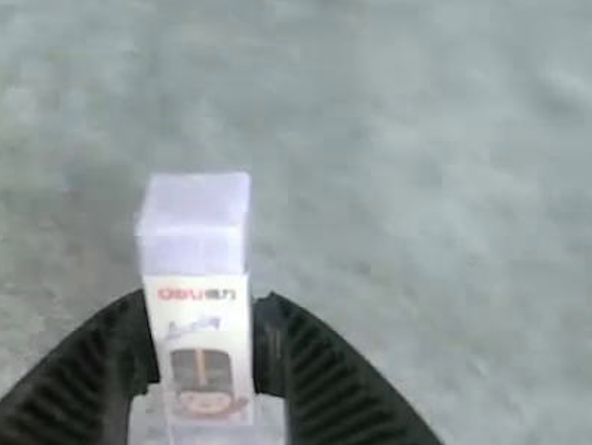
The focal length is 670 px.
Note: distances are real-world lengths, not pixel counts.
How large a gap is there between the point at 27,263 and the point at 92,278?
16mm

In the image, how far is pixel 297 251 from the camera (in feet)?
0.53

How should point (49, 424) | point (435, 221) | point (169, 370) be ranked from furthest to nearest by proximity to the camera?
point (435, 221), point (169, 370), point (49, 424)

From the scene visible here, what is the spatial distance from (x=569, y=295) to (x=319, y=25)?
88mm

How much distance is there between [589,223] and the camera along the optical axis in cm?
15.5

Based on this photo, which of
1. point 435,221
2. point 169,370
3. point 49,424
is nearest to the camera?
point 49,424

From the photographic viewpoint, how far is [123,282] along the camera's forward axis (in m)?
0.17

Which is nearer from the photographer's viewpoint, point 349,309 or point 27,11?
point 27,11

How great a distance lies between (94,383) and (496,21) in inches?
3.87

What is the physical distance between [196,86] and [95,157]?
29 millimetres

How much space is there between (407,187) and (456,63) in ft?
0.09

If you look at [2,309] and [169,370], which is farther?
[2,309]

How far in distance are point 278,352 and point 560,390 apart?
9.5 centimetres

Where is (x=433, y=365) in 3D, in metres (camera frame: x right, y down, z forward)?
(0.036, 0.037, 0.178)

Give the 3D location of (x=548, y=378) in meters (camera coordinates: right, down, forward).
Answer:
(0.065, 0.040, 0.179)

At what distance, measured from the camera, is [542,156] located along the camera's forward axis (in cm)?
14.7

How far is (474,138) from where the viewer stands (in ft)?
0.47

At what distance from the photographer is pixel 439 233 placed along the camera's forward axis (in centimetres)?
15.7

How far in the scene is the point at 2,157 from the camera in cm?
14.7

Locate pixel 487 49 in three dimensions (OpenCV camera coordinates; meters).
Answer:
(0.037, -0.034, 0.135)

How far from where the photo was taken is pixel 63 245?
0.525ft

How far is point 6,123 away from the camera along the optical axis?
0.14 m

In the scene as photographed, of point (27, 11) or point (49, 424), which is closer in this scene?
point (49, 424)
